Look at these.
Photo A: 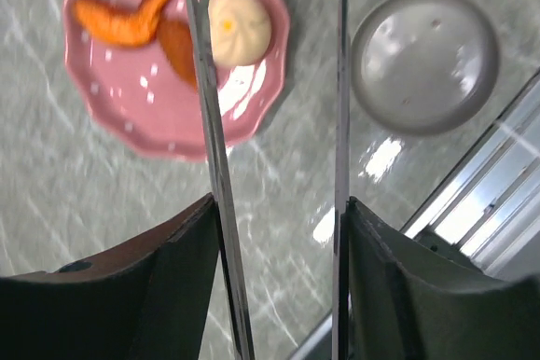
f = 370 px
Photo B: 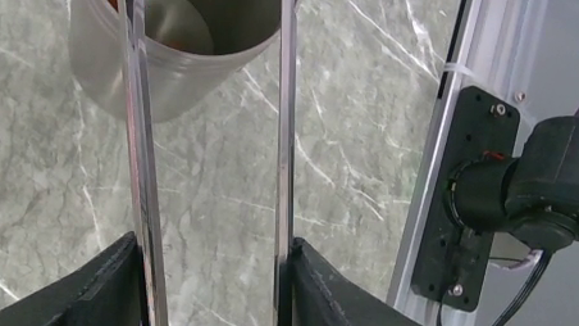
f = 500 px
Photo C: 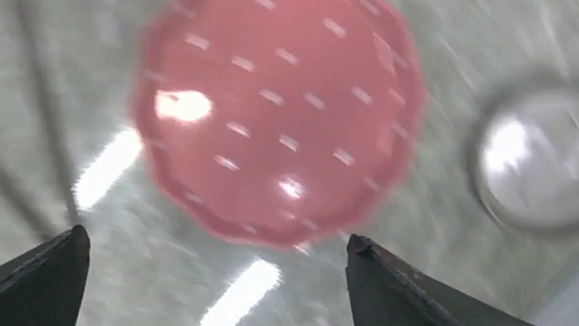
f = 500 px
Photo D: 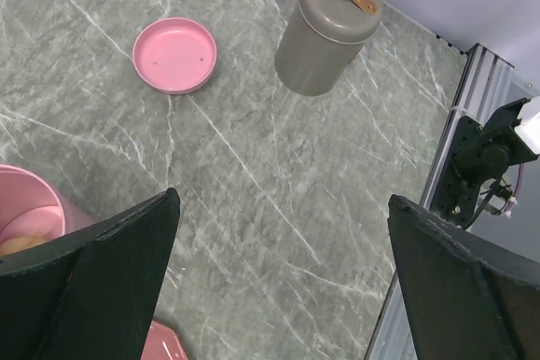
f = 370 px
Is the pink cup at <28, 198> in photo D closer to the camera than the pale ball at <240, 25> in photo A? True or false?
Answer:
False
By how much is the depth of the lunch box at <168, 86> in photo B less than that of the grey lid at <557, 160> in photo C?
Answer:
4 in
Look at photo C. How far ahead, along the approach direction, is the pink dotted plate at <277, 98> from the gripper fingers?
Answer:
Roughly 7 in
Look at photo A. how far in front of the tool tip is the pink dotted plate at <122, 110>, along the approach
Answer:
Roughly 6 in
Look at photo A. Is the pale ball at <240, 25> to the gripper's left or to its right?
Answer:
Left
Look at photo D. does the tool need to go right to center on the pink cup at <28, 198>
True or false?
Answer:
False
